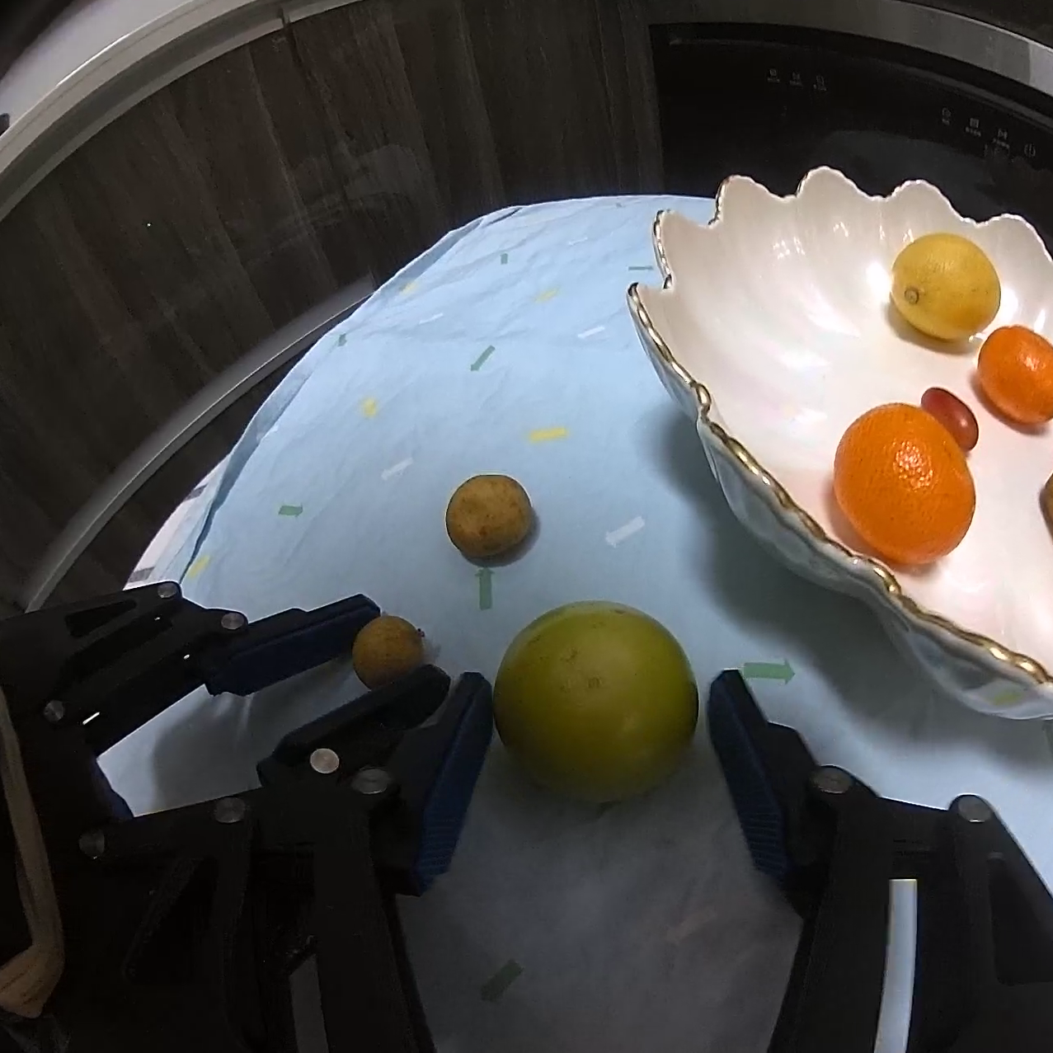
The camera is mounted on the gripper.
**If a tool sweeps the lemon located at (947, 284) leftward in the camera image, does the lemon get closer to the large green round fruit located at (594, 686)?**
yes

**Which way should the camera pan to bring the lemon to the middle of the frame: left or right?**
right

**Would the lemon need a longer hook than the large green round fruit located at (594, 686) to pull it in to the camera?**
yes

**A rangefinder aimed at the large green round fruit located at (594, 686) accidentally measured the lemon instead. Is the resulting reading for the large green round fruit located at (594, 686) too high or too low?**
too high

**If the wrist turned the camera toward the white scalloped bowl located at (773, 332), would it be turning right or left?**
right

